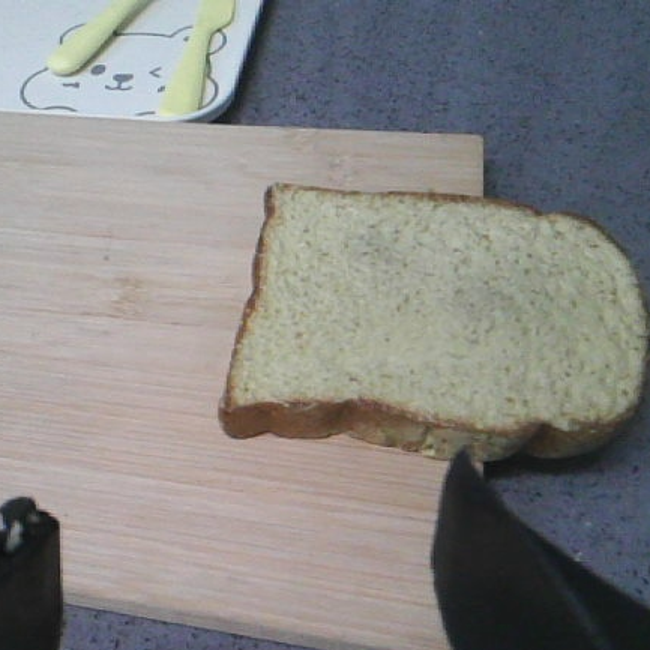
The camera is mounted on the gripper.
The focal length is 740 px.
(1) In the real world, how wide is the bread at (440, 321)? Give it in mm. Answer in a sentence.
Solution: The bread at (440, 321) is approximately 137 millimetres in width.
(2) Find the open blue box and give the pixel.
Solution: I don't see an open blue box.
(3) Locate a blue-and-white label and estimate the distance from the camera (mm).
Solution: I'd need a view that shows the blue-and-white label, and this one doesn't.
